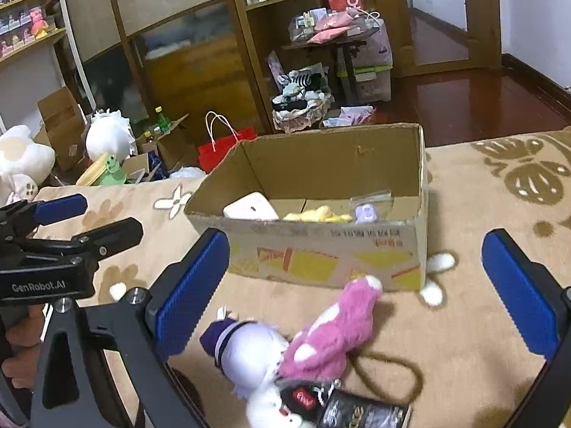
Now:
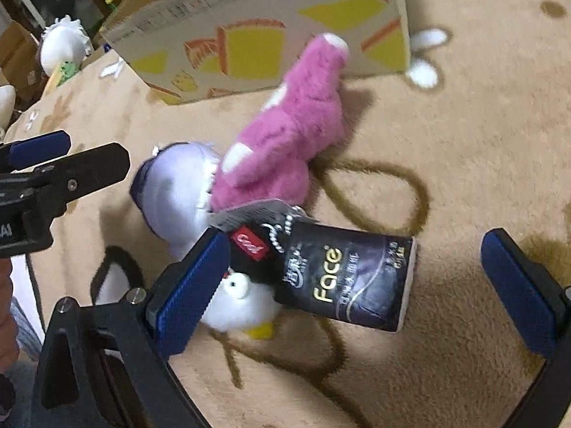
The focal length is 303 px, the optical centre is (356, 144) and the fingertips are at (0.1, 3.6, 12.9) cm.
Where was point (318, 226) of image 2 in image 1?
[349, 394]
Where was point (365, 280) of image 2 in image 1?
[377, 426]
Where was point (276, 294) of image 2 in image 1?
out of view
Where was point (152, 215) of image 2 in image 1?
[225, 366]
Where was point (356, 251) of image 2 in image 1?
[373, 410]
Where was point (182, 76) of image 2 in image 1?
[249, 262]
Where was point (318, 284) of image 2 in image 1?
[347, 426]
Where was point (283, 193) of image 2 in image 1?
[330, 374]
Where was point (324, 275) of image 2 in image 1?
[351, 422]
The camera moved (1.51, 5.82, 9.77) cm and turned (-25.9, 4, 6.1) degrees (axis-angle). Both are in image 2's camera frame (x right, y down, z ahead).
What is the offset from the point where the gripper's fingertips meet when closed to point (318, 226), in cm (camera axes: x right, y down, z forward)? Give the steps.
Same point in image 1: (349, 394)
Lens distortion: too large to triangulate
Depth by eye ≈ 14.6 cm
Right of the camera ≈ -1.9 cm
Down from the camera ≈ 4.1 cm
Offset = (right, down, depth) - fingertips = (-1.9, 4.1, 14.6) - (0.1, 3.6, 12.9) = (-2.0, 0.5, 1.7) cm
Between the fingers? no
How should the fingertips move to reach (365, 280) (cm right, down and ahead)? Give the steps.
Same point in image 1: (377, 426)
Lens distortion: too large to triangulate
Depth by eye ≈ 12.7 cm
Right of the camera ≈ 0.4 cm
Down from the camera ≈ 6.1 cm
Offset = (right, down, depth) - fingertips = (0.4, 6.1, 12.7) - (0.1, 3.6, 12.9) = (0.3, 2.5, -0.2) cm
Between the fingers? no
